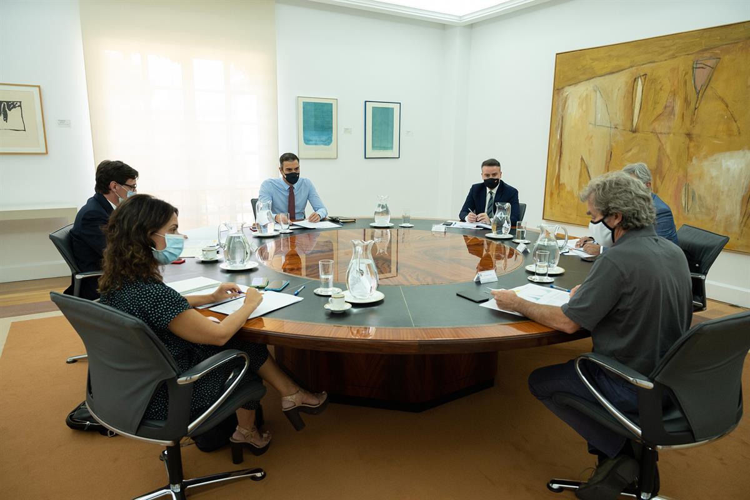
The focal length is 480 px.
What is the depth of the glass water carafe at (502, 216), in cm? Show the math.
Edges: (500, 202), (501, 235)
True size: about 23.4 cm
Apparent size = sqrt((501 - 500)^2 + (235 - 202)^2) = 33 px
Depth = focal length * true size / apparent size = 480 * 23.4 / 33 = 340.4 cm
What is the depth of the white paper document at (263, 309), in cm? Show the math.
Edges: (209, 309), (302, 298)
True size: about 39.3 cm
Apparent size = sqrt((302 - 209)^2 + (309 - 298)^2) = 94 px
Depth = focal length * true size / apparent size = 480 * 39.3 / 94 = 200.7 cm
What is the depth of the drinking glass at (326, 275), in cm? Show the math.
Edges: (327, 259), (324, 295)
True size: about 16.0 cm
Apparent size = sqrt((327 - 324)^2 + (295 - 259)^2) = 36 px
Depth = focal length * true size / apparent size = 480 * 16.0 / 36 = 213.3 cm
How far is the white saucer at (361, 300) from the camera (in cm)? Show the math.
Edges: (344, 297), (384, 297)
True size: about 17.3 cm
Apparent size = 384 - 344 = 40 px
Depth = focal length * true size / apparent size = 480 * 17.3 / 40 = 207.6 cm
